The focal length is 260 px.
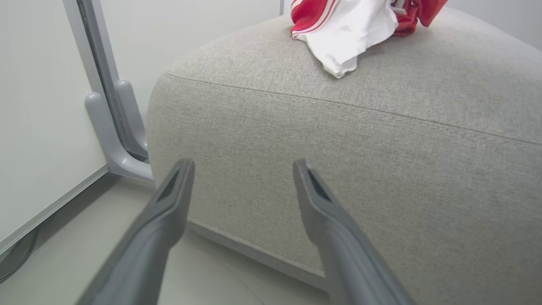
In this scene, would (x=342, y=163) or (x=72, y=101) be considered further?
(x=72, y=101)

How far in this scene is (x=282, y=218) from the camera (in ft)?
1.020

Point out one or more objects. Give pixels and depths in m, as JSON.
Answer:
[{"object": "clothing", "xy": [353, 18], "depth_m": 0.277}]

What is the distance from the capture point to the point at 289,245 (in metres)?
0.333

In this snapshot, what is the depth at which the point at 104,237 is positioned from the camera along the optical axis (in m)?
0.500

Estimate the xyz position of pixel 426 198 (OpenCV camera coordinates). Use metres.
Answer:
(0.135, 0.040, 0.233)

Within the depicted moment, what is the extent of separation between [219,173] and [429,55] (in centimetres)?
27.4

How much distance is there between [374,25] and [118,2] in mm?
505

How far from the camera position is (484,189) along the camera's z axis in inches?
8.44

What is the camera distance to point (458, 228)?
9.11 inches

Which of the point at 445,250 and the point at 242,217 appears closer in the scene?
the point at 445,250

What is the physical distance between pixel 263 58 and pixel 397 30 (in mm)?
177

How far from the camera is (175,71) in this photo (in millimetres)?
333

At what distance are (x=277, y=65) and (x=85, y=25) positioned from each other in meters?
0.417

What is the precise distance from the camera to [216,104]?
0.955ft

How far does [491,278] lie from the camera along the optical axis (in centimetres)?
23.9

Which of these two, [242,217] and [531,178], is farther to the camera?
[242,217]

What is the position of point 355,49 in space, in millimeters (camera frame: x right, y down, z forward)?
(84, -102, 259)
